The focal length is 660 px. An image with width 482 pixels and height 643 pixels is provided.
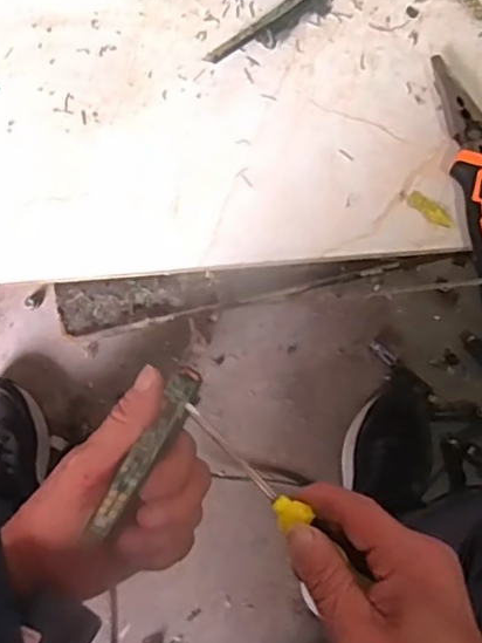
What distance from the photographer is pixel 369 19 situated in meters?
0.420

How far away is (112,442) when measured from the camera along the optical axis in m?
0.332

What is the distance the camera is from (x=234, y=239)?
1.263 ft

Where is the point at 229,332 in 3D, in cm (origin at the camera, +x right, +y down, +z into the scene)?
(-1.4, 1.2, 81.6)

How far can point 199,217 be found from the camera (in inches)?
15.24

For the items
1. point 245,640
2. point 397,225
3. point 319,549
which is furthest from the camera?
point 245,640

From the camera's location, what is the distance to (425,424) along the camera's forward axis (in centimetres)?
75.0

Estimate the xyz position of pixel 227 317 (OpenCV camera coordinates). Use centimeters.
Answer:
(-1.7, -0.5, 82.0)

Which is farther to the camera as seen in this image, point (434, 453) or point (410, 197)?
point (434, 453)

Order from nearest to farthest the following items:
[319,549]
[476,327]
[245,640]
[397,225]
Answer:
[319,549] < [397,225] < [245,640] < [476,327]

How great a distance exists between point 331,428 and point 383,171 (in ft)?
1.470

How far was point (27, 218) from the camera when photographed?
1.256 ft

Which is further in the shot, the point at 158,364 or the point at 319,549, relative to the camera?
the point at 158,364

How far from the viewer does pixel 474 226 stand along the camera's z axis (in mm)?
381

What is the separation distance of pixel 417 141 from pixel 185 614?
1.880 ft

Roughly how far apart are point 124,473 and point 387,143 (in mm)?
248

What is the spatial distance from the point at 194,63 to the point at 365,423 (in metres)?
0.485

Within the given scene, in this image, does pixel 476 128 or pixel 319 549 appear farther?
pixel 476 128

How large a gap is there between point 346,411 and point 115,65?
1.692ft

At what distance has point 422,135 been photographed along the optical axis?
40.2 centimetres

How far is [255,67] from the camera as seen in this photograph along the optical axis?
16.11 inches

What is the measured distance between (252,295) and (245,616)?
0.489 m

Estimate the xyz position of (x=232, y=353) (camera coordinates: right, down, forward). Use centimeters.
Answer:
(-1.1, 3.8, 80.8)
